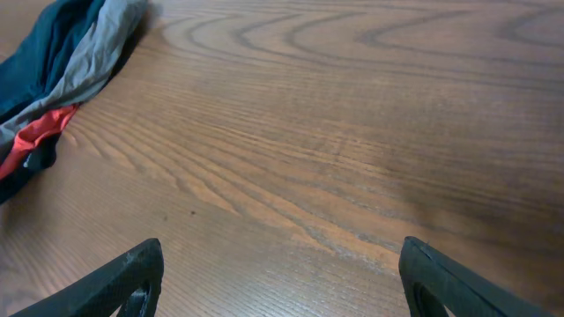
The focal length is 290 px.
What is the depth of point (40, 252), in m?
0.387
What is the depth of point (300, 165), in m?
0.296
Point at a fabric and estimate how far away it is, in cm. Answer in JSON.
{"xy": [49, 124], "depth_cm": 48.6}
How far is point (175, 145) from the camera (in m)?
0.379
